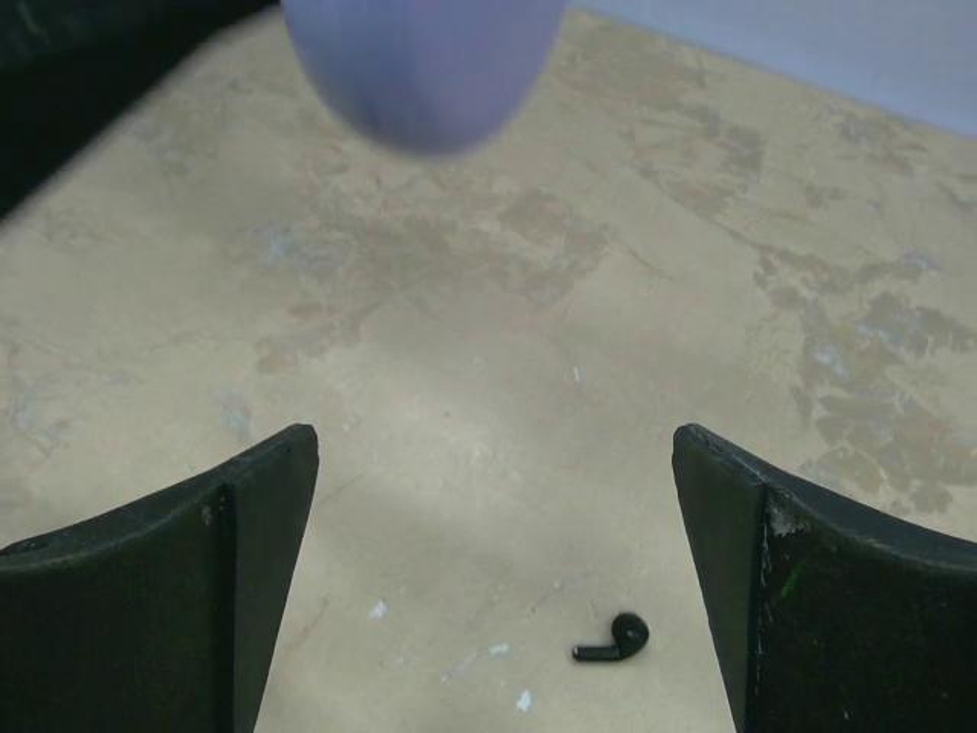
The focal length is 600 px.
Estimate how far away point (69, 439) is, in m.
0.301
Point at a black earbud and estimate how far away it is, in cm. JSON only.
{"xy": [629, 632], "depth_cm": 24.4}
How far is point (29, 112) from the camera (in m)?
0.075
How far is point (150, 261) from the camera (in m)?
0.364
